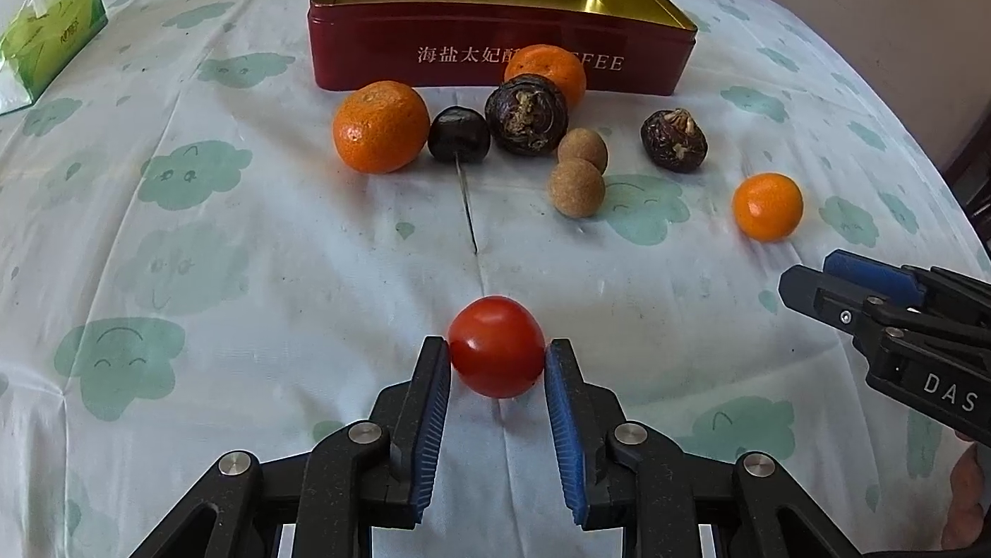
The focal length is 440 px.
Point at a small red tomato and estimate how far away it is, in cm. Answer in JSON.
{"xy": [497, 347], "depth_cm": 11.1}
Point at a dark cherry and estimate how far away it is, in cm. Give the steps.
Location: (459, 135)
Opposite edges: (458, 106), (458, 162)
Apparent size = 162 − 106 = 56 px
True size ≈ 2.5 cm
Depth = focal length × true size ÷ apparent size = 440 × 2.5 ÷ 56 = 19.6 cm
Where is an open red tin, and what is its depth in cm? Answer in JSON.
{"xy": [493, 63], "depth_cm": 22.6}
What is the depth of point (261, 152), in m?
0.18
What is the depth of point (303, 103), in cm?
21.1
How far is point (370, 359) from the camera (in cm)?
13.6
